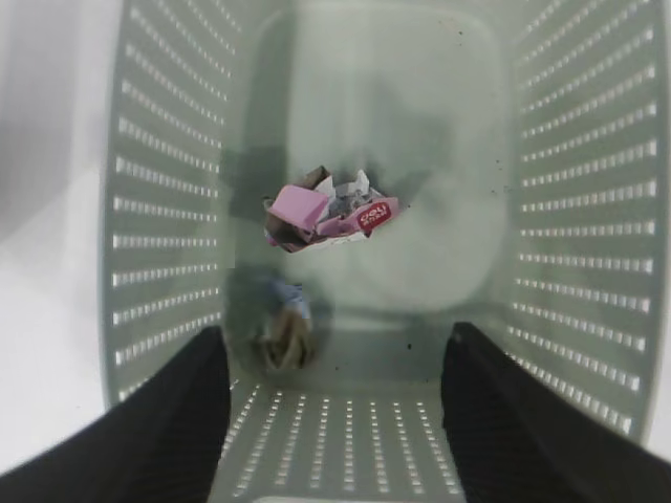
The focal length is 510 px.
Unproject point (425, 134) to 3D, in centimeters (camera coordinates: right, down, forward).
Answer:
(4.0, -4.4, 23.5)

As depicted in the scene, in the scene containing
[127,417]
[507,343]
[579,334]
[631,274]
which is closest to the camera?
[127,417]

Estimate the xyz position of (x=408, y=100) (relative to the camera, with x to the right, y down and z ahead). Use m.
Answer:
(0.032, -0.060, 0.236)

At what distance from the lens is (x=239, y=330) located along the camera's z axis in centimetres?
22.9

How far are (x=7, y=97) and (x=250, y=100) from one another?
113 mm

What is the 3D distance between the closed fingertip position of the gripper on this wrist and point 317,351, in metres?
0.113

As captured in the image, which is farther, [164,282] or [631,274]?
[164,282]

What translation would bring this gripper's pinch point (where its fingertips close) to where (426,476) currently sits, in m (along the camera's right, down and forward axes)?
(0.030, 0.054, 0.047)

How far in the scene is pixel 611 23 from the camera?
6.62 inches

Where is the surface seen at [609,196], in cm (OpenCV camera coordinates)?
(8.9, -1.1, 16.9)

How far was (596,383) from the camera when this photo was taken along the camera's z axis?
161 mm

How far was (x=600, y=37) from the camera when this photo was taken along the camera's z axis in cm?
17.4

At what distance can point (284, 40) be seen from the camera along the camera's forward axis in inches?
9.33

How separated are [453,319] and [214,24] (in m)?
0.160

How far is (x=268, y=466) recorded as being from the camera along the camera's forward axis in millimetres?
167

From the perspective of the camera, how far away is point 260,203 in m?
0.234

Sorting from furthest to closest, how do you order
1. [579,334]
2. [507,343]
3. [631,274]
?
1. [507,343]
2. [579,334]
3. [631,274]

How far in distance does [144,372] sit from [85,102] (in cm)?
14.2

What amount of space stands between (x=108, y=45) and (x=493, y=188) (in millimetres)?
189

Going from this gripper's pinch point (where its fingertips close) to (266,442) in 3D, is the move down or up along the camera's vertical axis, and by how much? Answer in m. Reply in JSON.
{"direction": "down", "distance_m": 0.049}

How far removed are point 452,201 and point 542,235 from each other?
4.2 cm

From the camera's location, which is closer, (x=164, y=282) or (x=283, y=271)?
(x=164, y=282)

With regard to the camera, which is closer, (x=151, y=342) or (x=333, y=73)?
(x=151, y=342)

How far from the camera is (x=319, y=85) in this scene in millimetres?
237

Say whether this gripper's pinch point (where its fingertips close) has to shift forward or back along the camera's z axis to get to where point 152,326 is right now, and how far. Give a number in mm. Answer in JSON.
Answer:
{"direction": "forward", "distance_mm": 47}

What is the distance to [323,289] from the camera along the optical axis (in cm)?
23.1

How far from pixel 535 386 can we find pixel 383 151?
6.27 inches
